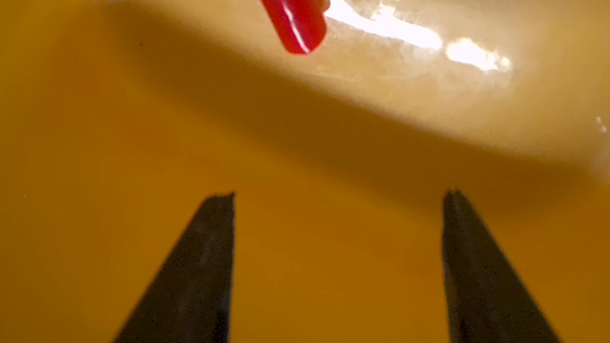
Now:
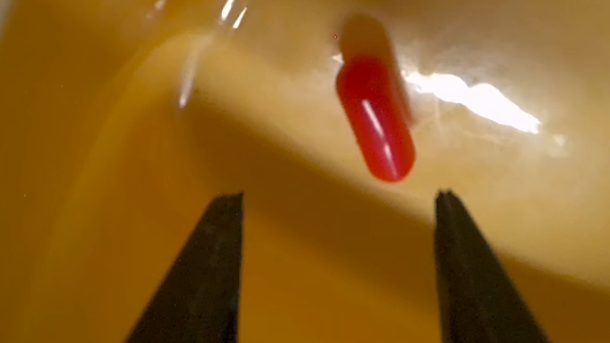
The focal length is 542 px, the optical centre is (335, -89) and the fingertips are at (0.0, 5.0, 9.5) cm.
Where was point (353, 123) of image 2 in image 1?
[265, 3]
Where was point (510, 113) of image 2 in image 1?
out of view
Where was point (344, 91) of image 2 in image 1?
out of view
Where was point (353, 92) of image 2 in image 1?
out of view
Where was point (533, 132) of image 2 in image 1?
[439, 10]
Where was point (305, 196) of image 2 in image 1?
[232, 85]
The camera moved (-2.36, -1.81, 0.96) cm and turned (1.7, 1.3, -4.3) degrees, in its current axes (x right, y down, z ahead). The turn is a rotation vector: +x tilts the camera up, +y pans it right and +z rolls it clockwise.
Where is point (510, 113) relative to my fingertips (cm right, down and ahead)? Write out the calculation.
Match in image 1: out of view, so can't triangulate
Depth by eye ≈ 11.9 cm
Right of the camera ≈ 3.8 cm
Down from the camera ≈ 4.2 cm
From the fingertips = (right, down, depth) - fingertips = (3.8, 4.2, 11.9) - (0.0, 5.0, 9.5) = (3.8, -0.8, 2.4) cm
Between the fingers? no
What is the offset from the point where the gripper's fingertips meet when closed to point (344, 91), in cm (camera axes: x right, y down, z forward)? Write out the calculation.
Match in image 1: out of view, so can't triangulate
Depth by eye ≈ 11.3 cm
Right of the camera ≈ 0.2 cm
Down from the camera ≈ 3.5 cm
From the fingertips = (right, down, depth) - fingertips = (0.2, 3.5, 11.3) - (0.0, 5.0, 9.5) = (0.2, -1.5, 1.8) cm
Between the fingers? no
